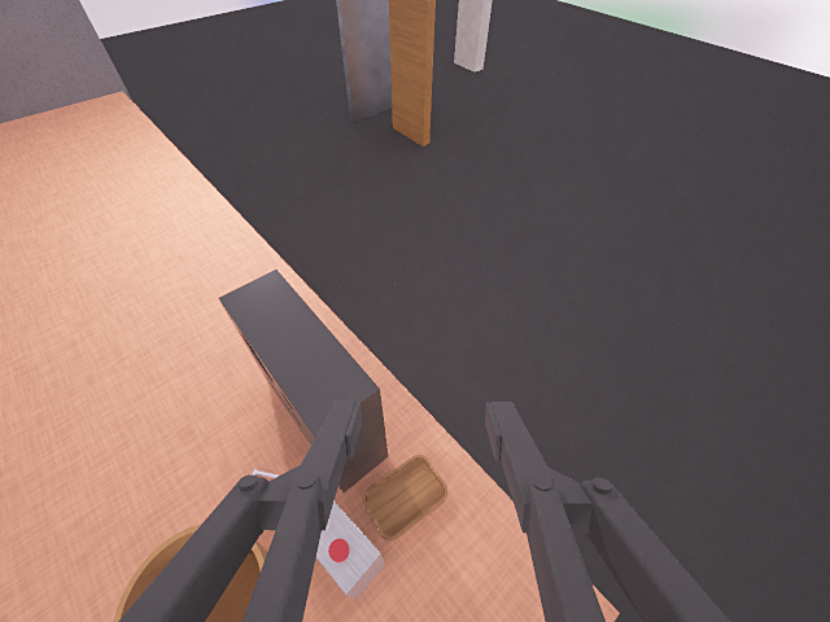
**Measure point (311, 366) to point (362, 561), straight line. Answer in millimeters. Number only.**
159

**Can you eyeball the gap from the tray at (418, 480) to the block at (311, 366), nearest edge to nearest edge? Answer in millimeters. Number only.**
15

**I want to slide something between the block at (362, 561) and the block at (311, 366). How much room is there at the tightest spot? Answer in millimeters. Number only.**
21

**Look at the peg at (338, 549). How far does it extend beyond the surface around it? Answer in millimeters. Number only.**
7

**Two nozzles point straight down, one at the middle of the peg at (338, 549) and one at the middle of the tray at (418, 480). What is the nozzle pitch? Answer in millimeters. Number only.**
77

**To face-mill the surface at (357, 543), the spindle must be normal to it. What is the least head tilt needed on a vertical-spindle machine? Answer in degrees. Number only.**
1

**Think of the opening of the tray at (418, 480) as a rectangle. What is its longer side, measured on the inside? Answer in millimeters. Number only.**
74

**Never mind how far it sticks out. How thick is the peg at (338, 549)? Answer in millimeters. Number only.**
16

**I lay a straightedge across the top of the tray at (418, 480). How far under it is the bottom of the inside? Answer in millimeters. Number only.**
8

